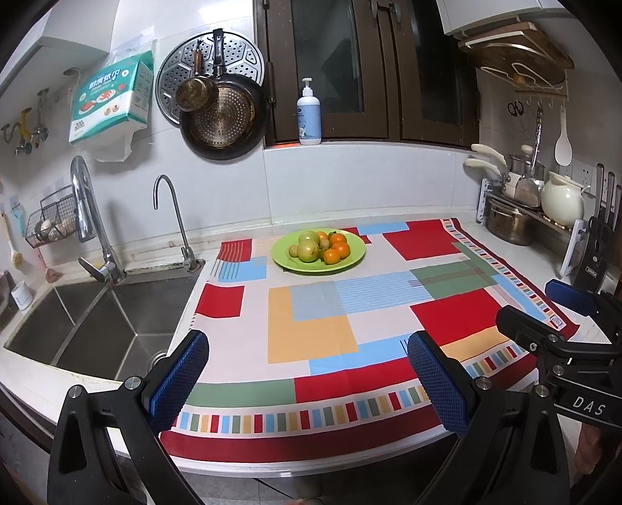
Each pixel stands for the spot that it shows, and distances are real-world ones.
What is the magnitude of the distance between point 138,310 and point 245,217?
1.430 ft

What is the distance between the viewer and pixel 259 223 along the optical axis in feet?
2.160

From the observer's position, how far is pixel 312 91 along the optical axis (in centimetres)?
53.4

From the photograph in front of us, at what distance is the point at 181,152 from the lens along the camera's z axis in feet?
1.750

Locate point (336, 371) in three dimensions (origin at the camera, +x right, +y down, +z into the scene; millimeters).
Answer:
(33, 154, 285)

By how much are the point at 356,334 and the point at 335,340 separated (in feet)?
0.107

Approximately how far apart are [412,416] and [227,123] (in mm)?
643

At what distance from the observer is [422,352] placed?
0.092 m

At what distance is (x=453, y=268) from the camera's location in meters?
0.481

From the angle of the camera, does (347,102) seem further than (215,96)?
Yes

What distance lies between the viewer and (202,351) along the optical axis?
9.8 cm

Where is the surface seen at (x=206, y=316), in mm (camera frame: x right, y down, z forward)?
(-183, 111, 384)

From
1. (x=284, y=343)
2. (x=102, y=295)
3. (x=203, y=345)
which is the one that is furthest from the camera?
(x=102, y=295)

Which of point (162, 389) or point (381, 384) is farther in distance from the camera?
point (381, 384)

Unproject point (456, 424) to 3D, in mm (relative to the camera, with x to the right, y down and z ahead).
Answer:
(49, 57, 54)

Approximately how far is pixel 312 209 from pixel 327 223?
0.056m

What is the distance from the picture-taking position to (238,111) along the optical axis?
475 mm

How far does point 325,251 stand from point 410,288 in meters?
0.198

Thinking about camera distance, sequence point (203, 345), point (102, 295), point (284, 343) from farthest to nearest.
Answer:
1. point (102, 295)
2. point (284, 343)
3. point (203, 345)

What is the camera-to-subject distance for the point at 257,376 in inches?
11.08

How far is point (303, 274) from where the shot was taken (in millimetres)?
500

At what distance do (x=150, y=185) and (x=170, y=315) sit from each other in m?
0.378

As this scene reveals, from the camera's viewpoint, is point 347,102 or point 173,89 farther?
point 347,102
